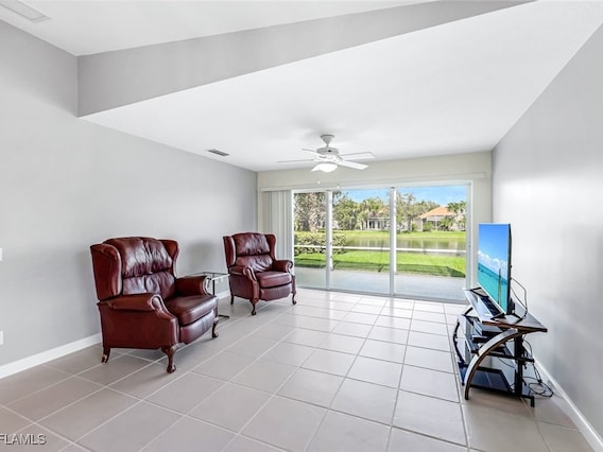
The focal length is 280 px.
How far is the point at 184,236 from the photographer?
435 centimetres

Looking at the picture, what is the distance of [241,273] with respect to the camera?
166 inches

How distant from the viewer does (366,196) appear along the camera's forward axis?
5.25 m

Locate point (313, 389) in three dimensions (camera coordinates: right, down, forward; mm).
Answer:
(103, 1301, 2183)

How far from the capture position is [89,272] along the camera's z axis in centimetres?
313

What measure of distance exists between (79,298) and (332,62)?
134 inches

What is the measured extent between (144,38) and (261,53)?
124 cm

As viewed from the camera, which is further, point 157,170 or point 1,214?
point 157,170

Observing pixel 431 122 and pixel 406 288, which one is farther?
pixel 406 288

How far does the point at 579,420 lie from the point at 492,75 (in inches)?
96.3

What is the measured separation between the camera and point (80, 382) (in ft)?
7.82

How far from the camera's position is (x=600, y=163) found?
1.54 meters

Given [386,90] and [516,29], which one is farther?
[386,90]

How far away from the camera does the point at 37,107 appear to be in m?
2.70

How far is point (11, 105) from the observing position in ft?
8.29

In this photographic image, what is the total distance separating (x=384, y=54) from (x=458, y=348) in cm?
273

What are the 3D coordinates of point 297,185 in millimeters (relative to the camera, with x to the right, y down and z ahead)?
(-60, -833, 5644)

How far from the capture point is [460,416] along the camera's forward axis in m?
1.85

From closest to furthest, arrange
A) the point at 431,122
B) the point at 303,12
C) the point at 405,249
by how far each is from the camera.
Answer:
the point at 303,12, the point at 431,122, the point at 405,249

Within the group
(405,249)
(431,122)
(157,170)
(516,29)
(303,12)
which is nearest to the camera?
(516,29)

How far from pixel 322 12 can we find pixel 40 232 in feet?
10.3

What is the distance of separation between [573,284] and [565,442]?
0.97 metres

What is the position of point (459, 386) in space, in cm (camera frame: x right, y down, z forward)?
(128, 130, 218)
